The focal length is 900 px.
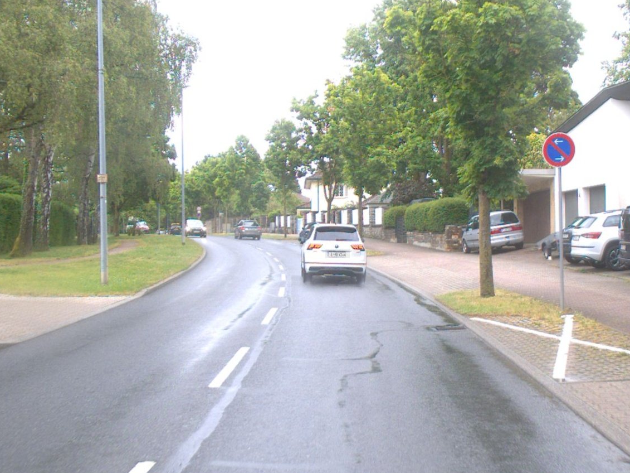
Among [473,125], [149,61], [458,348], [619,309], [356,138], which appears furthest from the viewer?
[356,138]

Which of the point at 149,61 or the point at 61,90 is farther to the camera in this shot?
the point at 149,61

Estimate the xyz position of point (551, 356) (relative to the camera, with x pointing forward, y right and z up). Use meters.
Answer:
(10.52, 2.82, -1.36)

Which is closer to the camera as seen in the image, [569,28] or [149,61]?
[569,28]

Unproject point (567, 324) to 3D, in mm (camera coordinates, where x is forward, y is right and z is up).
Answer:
(13438, 3839, -1281)

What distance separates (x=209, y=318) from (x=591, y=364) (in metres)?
7.31

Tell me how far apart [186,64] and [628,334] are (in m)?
24.1

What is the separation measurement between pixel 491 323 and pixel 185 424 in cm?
808

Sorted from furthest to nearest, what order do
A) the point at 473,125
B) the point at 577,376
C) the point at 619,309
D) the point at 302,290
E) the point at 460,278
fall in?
the point at 460,278, the point at 302,290, the point at 473,125, the point at 619,309, the point at 577,376

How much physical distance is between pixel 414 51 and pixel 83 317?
28.5 ft

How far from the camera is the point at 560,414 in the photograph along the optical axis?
757 centimetres

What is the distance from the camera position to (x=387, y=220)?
5886 cm

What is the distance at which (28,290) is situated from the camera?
20.2 meters

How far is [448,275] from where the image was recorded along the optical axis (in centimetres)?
2585

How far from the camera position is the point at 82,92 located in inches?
1018

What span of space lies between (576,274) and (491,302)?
7.73m

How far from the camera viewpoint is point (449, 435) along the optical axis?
6.74 m

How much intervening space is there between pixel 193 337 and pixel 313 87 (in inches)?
1719

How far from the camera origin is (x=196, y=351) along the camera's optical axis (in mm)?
11150

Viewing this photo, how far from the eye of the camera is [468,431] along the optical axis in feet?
22.5

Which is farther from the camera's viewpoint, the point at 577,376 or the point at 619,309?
the point at 619,309

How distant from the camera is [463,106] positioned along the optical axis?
18.3 metres

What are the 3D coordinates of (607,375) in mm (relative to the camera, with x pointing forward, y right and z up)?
(9121, 3033, -1373)
